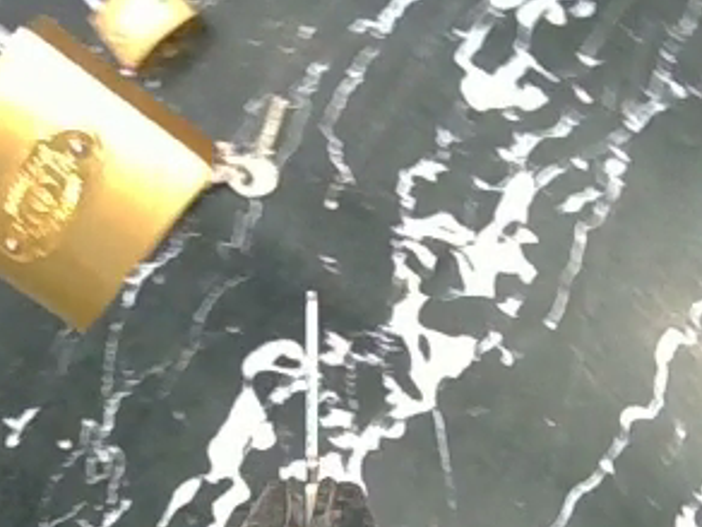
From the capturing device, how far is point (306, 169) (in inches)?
13.54

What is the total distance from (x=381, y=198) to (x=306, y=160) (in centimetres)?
2.9

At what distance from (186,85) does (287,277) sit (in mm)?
78

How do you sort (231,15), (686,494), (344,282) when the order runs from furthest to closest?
(231,15), (344,282), (686,494)

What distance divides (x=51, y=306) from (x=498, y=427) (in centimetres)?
15.5

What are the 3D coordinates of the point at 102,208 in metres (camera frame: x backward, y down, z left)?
(-0.190, -0.010, 0.044)

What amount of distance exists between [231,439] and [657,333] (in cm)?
13.7

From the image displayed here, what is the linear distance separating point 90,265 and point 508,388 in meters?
0.15

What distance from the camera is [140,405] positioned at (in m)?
0.35

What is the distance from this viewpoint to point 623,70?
12.44 inches

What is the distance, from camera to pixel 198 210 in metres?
0.35

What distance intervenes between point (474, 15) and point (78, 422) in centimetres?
18.7

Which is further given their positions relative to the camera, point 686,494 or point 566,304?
point 566,304

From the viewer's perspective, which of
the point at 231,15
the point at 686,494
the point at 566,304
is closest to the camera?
the point at 686,494

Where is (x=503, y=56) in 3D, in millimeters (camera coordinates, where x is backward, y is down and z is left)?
(-329, -63, -47)

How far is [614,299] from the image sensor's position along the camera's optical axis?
304 mm

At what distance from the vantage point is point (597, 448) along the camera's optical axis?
0.974 feet

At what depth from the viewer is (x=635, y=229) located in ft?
1.00

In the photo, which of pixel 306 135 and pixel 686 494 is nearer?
pixel 686 494

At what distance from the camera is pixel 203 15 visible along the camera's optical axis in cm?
36.7

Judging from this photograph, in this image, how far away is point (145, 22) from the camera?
0.36 m

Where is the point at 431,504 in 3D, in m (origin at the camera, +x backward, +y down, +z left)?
(-0.309, 0.073, -0.025)

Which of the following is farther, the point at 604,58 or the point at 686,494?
the point at 604,58
